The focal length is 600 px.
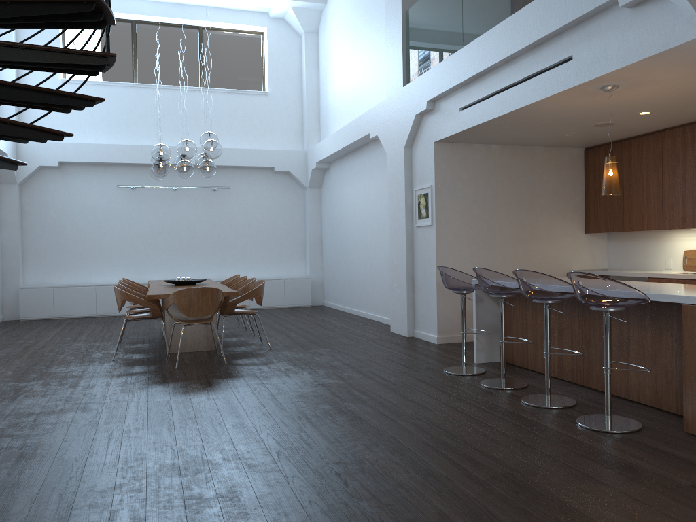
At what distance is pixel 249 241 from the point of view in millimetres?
12940

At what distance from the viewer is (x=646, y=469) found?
3.17 metres

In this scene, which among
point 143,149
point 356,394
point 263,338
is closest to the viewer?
point 356,394

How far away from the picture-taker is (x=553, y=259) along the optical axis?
801 cm

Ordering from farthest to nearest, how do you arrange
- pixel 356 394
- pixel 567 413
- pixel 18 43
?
pixel 356 394, pixel 567 413, pixel 18 43

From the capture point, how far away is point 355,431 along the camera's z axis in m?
3.94

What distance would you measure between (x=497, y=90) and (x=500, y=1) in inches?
33.1

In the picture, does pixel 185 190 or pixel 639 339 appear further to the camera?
pixel 185 190

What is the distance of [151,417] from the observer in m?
4.36

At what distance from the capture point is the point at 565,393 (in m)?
4.85

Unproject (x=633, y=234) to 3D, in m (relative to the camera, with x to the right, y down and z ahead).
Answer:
(3.71, -0.34, 7.83)

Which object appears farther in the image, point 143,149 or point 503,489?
point 143,149

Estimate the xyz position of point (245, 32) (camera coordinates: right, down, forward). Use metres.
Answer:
(-2.24, -5.01, 13.19)

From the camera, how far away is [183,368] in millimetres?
6230

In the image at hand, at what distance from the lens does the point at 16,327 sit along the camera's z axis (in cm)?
1015

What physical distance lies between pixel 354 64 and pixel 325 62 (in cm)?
189

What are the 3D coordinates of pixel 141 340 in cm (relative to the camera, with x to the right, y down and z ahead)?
(-283, 109, 826)

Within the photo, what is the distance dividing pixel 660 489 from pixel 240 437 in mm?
2387

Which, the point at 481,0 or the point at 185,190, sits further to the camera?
the point at 185,190

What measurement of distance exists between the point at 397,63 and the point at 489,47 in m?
2.39

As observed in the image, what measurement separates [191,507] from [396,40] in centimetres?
698

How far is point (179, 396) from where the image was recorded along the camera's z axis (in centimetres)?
499

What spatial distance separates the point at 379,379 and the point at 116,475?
2728 millimetres
